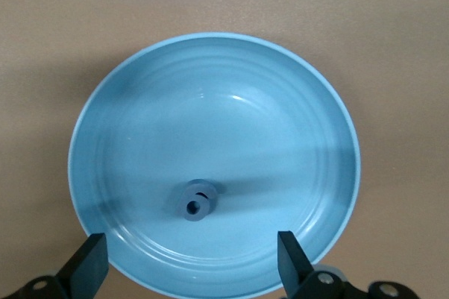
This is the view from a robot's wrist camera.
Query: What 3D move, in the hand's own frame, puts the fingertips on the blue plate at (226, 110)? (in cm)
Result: Right 2.1 cm / up 6.9 cm / forward 4.7 cm
